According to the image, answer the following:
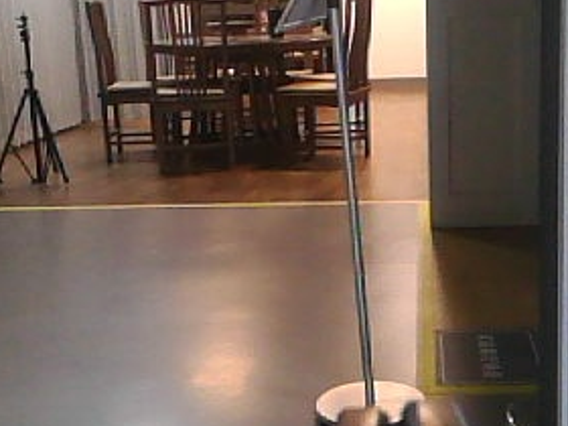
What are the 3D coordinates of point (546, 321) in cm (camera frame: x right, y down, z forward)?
(45.4, 18.8, 170.2)

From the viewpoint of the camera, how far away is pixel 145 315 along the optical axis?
345.1 centimetres

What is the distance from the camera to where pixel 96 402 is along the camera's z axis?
8.862 ft

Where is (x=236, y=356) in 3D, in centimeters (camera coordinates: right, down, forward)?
(-13.7, 41.8, 296.2)

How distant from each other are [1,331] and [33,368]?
418mm

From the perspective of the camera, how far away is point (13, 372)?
2990mm

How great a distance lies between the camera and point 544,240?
1.674 m

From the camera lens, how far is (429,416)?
10.9cm

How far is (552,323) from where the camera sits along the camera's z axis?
167.9cm

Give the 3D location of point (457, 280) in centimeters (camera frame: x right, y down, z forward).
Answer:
(63.0, 24.7, 360.8)

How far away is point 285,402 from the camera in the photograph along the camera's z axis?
2596 mm

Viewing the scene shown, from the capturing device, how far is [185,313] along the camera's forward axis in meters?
3.416

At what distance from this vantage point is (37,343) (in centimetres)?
323.4
